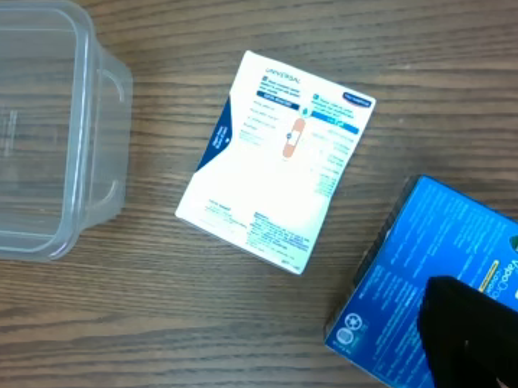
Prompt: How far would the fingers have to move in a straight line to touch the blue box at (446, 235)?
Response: 21.2cm

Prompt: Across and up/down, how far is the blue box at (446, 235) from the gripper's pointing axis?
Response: 13.8cm right, 8.6cm down

